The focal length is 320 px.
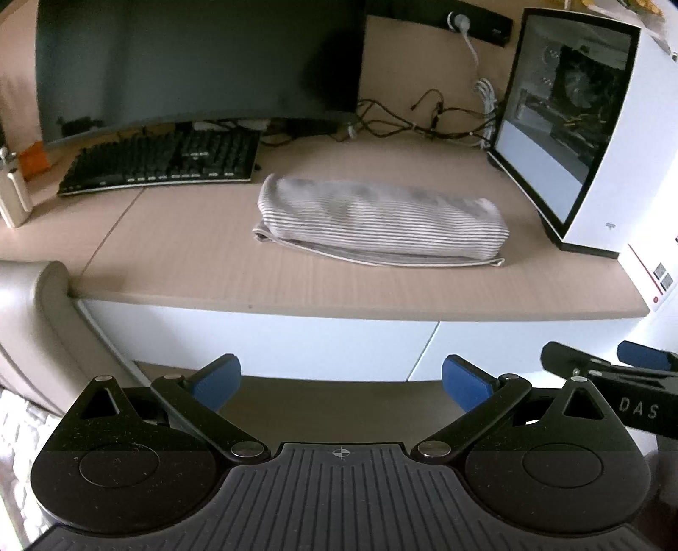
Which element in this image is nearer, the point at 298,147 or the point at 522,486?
the point at 522,486

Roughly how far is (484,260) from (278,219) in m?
0.264

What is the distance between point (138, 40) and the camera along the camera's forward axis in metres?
0.365

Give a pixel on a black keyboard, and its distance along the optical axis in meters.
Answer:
(165, 159), 0.469 meters

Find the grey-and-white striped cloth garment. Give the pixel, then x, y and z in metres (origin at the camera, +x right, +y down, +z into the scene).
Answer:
(381, 221), at (0.048, -0.066, 0.355)

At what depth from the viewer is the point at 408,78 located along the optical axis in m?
0.611

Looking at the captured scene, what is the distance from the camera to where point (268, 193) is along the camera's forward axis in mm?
358

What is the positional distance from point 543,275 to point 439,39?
21.77 inches

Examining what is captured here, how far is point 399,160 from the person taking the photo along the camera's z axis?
0.600 metres

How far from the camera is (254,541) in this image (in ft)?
0.117

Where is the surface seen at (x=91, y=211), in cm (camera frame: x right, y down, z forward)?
(-42.3, -11.7, 41.6)

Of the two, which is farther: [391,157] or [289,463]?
[391,157]

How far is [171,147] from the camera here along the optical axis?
1.586 ft

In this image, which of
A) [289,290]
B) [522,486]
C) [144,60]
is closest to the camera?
[522,486]

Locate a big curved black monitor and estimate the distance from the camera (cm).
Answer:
(195, 68), 42.4 cm

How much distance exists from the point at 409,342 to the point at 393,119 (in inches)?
21.40

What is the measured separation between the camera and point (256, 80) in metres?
0.450

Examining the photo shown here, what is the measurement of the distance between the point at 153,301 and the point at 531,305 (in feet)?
1.523

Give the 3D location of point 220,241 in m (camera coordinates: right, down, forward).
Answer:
(-0.149, -0.049, 0.385)

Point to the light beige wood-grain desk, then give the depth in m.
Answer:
(190, 254), 0.366 m

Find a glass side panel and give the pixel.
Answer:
(593, 126)

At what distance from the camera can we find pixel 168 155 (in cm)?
47.4
